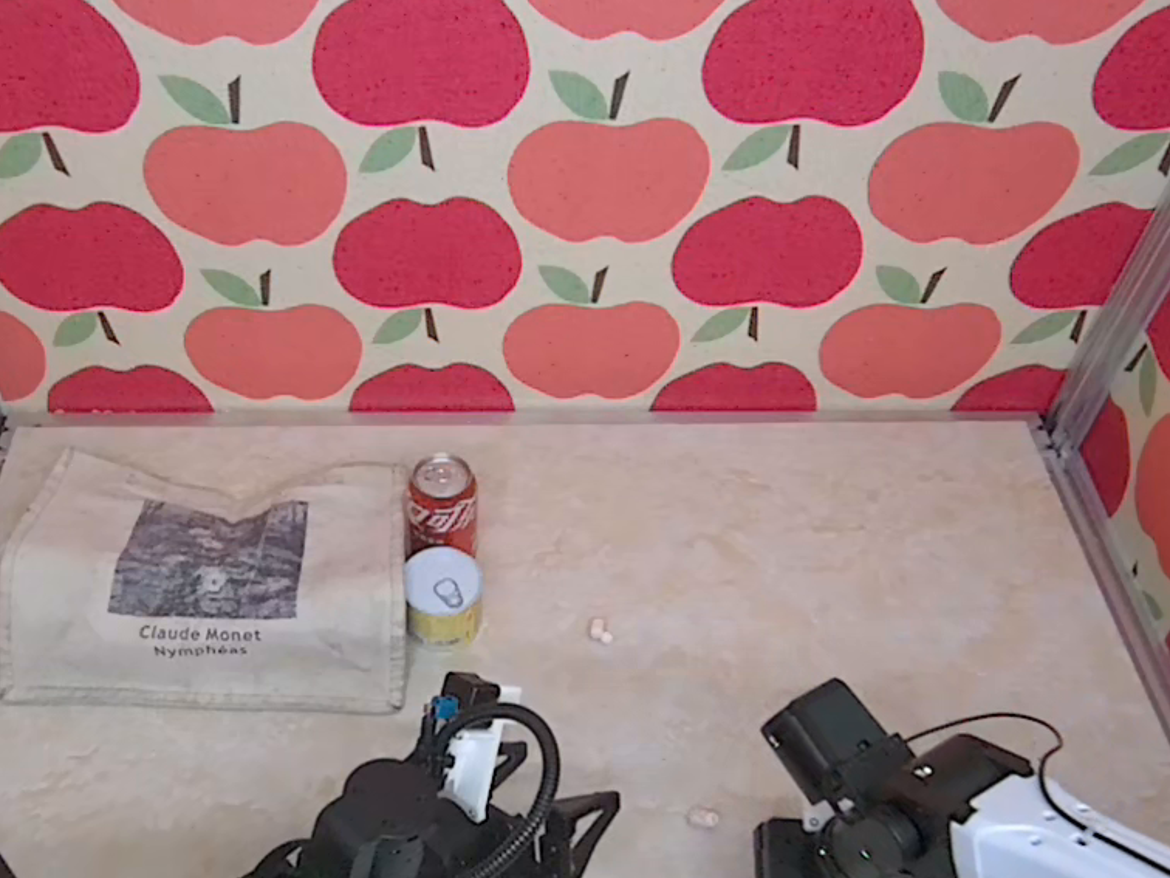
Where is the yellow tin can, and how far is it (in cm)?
(441, 586), 102.4 cm
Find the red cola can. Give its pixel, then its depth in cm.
(444, 490), 104.3 cm
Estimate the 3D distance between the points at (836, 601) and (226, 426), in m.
0.670
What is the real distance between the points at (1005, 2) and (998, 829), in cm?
71.3
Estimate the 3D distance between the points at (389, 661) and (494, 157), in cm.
47.6
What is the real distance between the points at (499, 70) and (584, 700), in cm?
56.3
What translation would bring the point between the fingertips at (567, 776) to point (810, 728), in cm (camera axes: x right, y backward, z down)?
14.2, 11.7, -5.6
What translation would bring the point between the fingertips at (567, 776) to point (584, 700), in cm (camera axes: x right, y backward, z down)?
3.3, -19.3, -2.6
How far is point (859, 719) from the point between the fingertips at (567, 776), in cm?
22.0
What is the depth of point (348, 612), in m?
0.994
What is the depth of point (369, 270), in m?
1.148
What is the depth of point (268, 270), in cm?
114.3
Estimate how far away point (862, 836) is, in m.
0.648
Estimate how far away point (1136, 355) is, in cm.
115.3
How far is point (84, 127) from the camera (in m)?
1.033
